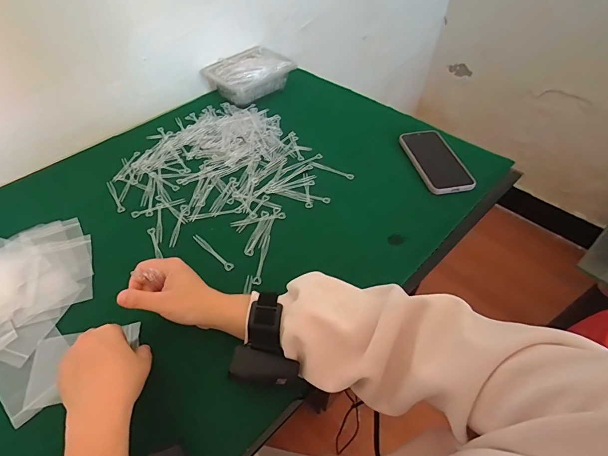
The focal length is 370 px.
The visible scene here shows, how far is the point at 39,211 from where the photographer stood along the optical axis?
56.3 cm

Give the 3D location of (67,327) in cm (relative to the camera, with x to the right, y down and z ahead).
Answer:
(-29.6, 12.4, 43.9)

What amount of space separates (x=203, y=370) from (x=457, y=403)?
314 millimetres

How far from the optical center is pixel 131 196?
0.60m

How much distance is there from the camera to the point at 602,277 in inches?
35.92

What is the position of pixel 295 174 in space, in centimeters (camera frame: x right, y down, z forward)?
(-1.7, -9.3, 64.3)

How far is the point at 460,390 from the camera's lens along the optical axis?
0.32m

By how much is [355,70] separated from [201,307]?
39.19 inches

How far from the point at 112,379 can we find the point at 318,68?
1.03 metres

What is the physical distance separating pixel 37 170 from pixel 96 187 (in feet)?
0.41

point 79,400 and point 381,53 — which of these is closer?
point 79,400

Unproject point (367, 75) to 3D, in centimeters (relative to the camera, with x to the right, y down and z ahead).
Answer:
(19.7, -48.3, 118.2)

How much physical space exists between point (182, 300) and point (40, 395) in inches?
7.25

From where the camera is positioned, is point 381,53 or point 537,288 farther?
point 537,288

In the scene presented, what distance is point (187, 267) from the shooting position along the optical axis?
0.43 m

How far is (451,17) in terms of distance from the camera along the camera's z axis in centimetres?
134.9

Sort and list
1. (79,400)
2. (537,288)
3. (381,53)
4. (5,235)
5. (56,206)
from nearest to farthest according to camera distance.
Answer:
(79,400) → (5,235) → (56,206) → (381,53) → (537,288)

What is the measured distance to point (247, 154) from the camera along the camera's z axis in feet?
2.19

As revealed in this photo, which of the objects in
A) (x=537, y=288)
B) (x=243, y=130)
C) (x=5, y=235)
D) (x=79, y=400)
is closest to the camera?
(x=79, y=400)

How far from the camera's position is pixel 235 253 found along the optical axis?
1.729ft

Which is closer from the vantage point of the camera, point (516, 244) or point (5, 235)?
point (5, 235)

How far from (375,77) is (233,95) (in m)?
0.61

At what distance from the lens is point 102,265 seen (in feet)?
1.64
